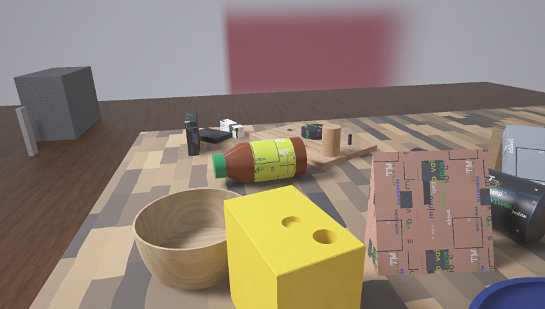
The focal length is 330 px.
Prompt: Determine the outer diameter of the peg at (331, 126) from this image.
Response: 1.0 inches.

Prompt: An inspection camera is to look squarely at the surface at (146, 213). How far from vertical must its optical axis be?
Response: 87°.

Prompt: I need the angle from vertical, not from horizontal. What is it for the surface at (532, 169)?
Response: 49°.

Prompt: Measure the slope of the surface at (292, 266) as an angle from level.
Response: 2°.

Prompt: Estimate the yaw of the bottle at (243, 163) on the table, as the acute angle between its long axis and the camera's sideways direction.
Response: 16°.

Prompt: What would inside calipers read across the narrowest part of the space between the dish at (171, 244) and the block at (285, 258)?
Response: 0.4 inches.

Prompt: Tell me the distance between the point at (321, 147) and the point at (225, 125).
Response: 8.3 inches.

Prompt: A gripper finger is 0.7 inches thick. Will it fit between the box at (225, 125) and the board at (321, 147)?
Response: Nope.

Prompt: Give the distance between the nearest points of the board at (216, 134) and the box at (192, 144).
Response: 0.2 inches.

